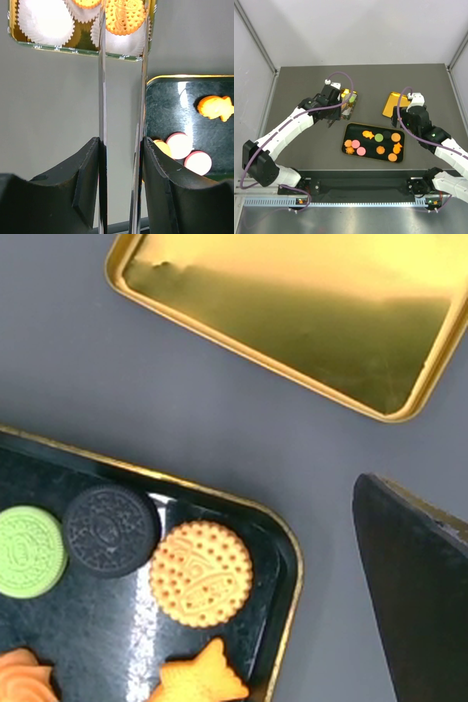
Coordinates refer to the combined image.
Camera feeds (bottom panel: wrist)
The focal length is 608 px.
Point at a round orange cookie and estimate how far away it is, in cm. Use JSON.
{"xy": [201, 572], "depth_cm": 28.0}
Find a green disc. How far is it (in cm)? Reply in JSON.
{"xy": [25, 549], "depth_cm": 29.6}
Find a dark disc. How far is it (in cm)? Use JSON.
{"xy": [110, 526], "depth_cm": 28.7}
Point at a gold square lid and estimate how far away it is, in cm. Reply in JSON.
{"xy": [333, 248], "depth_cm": 31.0}
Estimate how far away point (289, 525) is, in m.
0.293
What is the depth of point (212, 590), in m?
0.278
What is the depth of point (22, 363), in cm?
32.3
